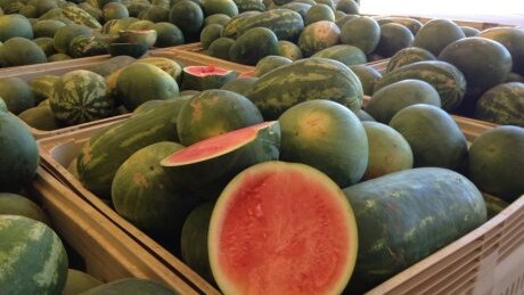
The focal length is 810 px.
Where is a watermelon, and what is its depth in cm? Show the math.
Pixel: (409, 220)
Edges: (349, 285), (471, 182)
Apparent size = sqrt((471 - 349)^2 + (285 - 182)^2) = 160 px
True size: about 31.0 cm
Distance from the camera = focal length * true size / apparent size = 810 * 31.0 / 160 = 156.9 cm
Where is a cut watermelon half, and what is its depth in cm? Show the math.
Pixel: (223, 157)
Edges: (172, 178), (279, 134)
Apparent size = sqrt((279 - 172)^2 + (178 - 134)^2) = 116 px
True size: about 21.8 cm
Distance from the camera = focal length * true size / apparent size = 810 * 21.8 / 116 = 152.2 cm
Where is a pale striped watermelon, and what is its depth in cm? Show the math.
Pixel: (81, 98)
Edges: (49, 98), (114, 100)
Apparent size = sqrt((114 - 49)^2 + (100 - 98)^2) = 65 px
True size: about 20.6 cm
Distance from the camera = focal length * true size / apparent size = 810 * 20.6 / 65 = 256.7 cm
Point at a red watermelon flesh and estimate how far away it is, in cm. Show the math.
Pixel: (215, 146)
Edges: (163, 164), (272, 123)
Apparent size = sqrt((272 - 163)^2 + (164 - 123)^2) = 116 px
True size: about 22.4 cm
Distance from the camera = focal length * true size / apparent size = 810 * 22.4 / 116 = 156.4 cm
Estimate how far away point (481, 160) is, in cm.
196.7
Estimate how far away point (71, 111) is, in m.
2.565
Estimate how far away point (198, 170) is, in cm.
151.4
